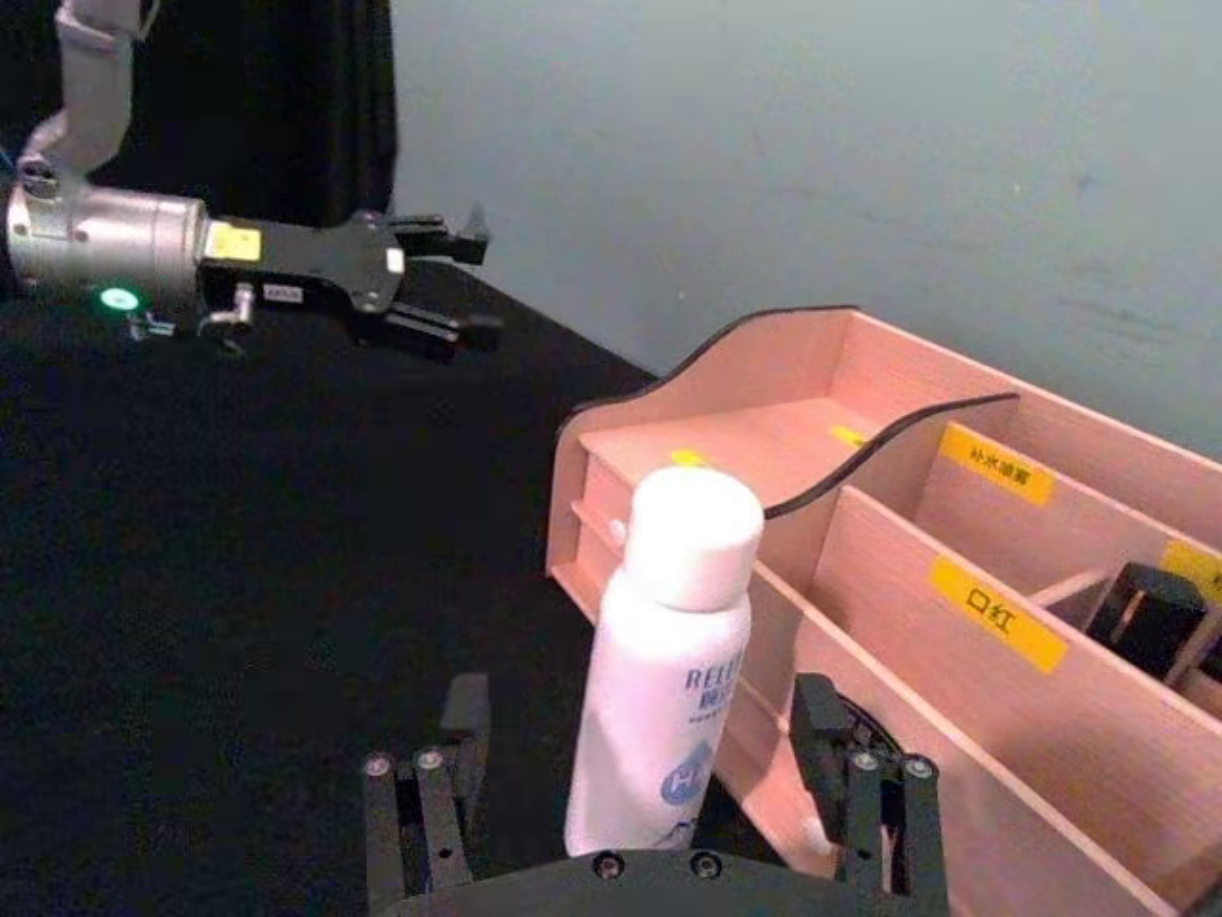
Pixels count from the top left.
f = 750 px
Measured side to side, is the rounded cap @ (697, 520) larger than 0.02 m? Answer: yes
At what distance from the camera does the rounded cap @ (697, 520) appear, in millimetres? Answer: 191
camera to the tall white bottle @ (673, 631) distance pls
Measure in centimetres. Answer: 19.7
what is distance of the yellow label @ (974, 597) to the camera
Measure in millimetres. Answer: 259
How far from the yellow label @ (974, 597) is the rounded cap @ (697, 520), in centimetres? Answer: 12.9
